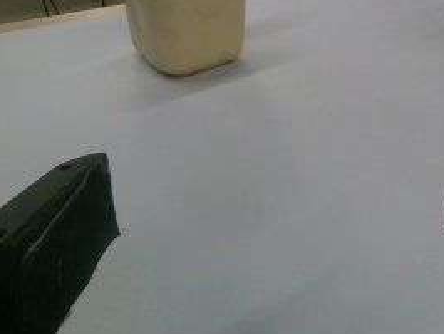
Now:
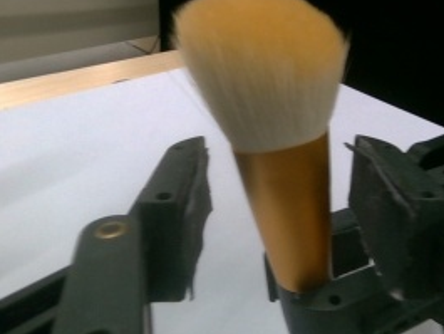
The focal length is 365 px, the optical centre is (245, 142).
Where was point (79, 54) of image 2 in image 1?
hidden
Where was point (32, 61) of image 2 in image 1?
hidden
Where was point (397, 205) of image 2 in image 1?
on the gripper
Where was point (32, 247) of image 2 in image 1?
[299, 52]
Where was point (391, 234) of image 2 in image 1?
on the gripper
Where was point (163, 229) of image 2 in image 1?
on the gripper
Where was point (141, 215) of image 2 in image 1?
on the gripper
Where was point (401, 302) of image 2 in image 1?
on the gripper
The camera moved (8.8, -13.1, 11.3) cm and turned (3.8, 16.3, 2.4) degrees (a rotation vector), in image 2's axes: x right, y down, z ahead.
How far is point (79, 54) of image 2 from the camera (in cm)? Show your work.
In image 1: hidden, so can't triangulate
Estimated depth ~ 160.7 cm
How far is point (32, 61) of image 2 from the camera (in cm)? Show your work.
In image 1: hidden, so can't triangulate
Estimated depth ~ 147.0 cm
